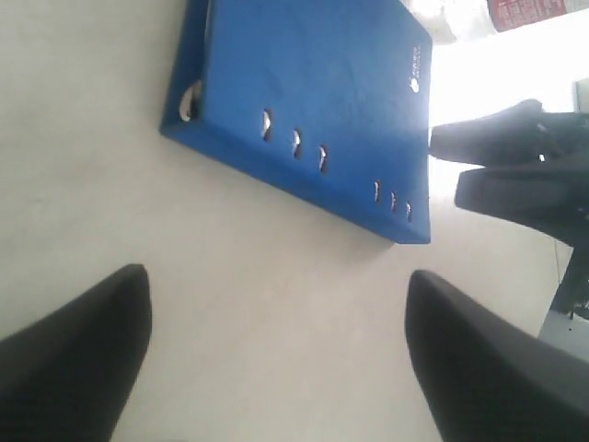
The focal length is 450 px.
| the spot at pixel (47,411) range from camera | 68 millimeters |
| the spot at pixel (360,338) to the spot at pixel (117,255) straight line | 154 millimeters |
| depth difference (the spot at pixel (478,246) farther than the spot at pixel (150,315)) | 309 millimeters |
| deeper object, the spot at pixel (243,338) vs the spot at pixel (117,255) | The spot at pixel (243,338) |
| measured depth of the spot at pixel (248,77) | 169 millimeters |
